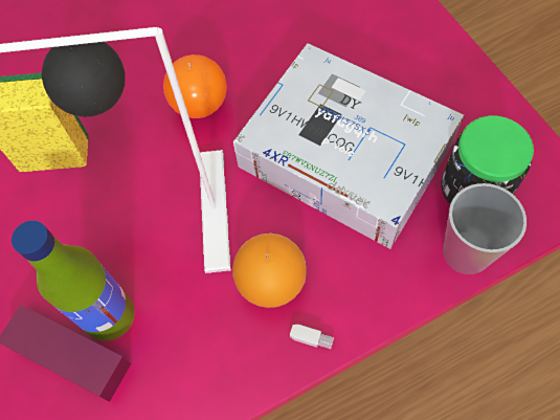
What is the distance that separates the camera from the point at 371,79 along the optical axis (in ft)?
2.563

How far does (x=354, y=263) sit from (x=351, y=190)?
0.090m

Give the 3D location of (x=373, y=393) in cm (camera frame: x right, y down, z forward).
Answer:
(22.4, 44.0, 154.4)

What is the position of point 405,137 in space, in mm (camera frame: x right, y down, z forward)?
(146, -84, 744)

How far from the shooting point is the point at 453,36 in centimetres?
88.3

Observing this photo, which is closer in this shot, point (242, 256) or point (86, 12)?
point (242, 256)

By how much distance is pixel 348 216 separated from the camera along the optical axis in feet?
2.438

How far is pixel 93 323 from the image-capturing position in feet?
2.155

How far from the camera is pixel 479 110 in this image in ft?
2.722

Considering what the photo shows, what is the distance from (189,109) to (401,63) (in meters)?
0.296

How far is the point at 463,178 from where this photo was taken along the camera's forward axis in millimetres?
704

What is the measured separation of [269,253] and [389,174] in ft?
0.551

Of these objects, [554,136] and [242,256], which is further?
[554,136]

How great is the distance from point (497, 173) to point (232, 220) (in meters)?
0.309

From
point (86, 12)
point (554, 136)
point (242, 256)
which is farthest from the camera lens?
point (86, 12)

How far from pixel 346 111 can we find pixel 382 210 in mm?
135

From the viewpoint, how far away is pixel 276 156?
740mm

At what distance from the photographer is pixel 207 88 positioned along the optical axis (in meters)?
0.786

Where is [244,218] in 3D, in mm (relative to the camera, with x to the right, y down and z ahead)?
(-43, 10, 778)

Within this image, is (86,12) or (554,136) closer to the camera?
(554,136)

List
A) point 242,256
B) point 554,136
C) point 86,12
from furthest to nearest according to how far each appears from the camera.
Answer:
point 86,12 → point 554,136 → point 242,256

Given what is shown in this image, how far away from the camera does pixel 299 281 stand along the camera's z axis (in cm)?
68.6

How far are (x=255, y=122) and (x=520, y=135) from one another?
0.980ft
